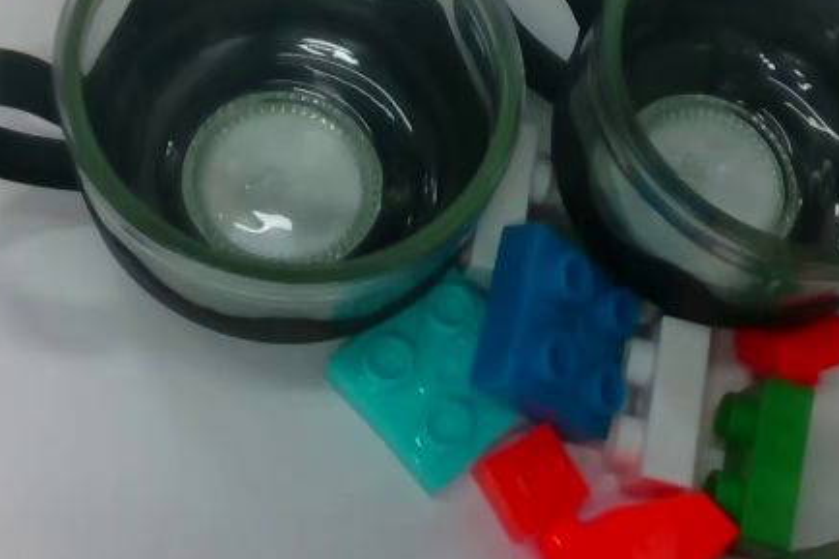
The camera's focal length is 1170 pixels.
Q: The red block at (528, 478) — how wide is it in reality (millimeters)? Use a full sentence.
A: The true width of the red block at (528, 478) is 16 mm.
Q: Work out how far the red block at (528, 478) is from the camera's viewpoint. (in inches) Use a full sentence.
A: The depth of the red block at (528, 478) is 8.3 in.
